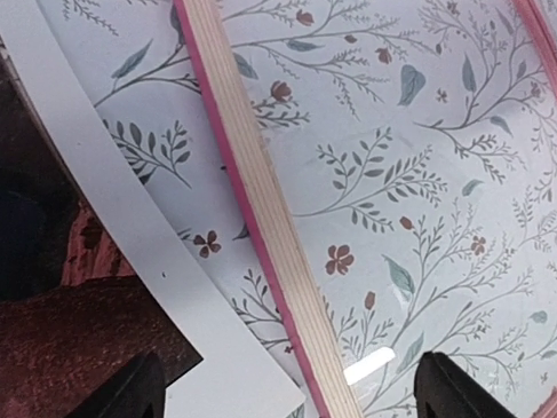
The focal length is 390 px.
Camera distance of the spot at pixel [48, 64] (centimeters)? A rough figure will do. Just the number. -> 16
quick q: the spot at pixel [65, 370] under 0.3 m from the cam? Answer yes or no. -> Yes
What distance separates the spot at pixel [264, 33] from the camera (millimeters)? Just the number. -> 201
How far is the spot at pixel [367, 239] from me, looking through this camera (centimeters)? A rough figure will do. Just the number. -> 21
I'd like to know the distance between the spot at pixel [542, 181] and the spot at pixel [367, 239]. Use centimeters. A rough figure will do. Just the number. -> 18
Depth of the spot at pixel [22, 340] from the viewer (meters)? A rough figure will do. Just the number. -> 0.14
